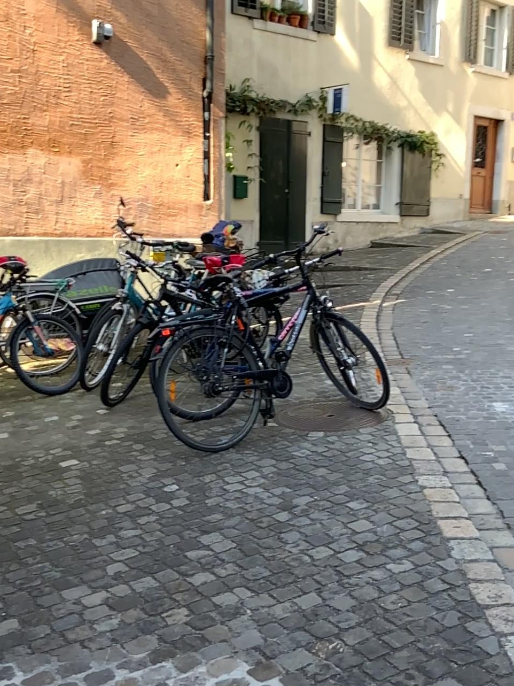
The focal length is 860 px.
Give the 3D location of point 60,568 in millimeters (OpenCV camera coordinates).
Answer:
(-776, 892, 3418)

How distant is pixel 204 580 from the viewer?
10.5 ft

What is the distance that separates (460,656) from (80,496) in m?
2.22

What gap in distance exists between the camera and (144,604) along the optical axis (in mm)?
3053

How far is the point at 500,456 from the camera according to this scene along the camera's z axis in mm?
4487

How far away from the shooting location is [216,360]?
4866mm

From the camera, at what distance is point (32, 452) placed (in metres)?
4.94

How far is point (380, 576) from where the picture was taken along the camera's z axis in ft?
10.2

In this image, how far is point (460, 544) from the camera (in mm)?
3381

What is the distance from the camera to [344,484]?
4.12 m

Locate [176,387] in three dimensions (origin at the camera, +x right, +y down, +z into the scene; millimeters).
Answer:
(-446, 253, 4789)

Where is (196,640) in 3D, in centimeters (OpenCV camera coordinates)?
(-20, 96, 277)

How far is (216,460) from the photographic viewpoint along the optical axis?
181 inches
